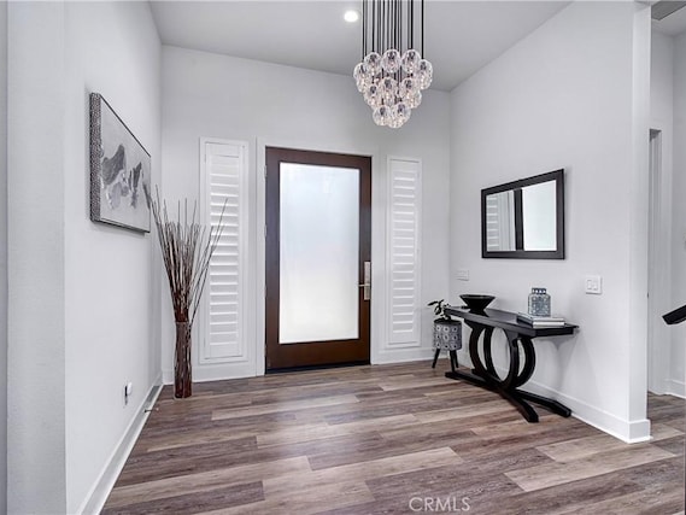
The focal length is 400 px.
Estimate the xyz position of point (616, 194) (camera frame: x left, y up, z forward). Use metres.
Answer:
(-1.91, 0.44, 2.72)

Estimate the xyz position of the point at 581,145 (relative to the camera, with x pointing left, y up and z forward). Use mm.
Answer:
(-1828, 858, 2993)

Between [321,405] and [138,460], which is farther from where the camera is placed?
[321,405]

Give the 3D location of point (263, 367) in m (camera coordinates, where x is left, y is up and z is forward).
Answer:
(0.81, -1.12, 4.08)

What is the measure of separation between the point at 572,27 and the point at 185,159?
3.52 metres

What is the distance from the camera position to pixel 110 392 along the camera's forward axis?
2.26 m

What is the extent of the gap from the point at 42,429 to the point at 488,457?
2.29m

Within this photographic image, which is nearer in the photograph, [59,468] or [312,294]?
[59,468]

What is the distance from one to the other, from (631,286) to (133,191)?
3.38 meters

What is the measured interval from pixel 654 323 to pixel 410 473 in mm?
2821

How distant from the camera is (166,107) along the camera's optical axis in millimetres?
3822

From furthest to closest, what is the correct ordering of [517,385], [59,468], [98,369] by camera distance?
1. [517,385]
2. [98,369]
3. [59,468]

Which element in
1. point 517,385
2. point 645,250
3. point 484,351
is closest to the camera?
point 645,250

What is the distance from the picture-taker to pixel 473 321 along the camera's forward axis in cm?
361

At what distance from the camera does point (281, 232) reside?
4142 mm

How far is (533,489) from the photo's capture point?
2.07 meters

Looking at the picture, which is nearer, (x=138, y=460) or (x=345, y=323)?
(x=138, y=460)

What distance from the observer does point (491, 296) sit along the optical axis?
12.9 feet

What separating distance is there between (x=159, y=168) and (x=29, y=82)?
7.29 feet

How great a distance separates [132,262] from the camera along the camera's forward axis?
9.21 feet

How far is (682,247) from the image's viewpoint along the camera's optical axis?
340 cm

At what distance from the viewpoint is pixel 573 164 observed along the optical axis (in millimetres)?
3066

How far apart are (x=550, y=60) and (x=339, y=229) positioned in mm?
2467
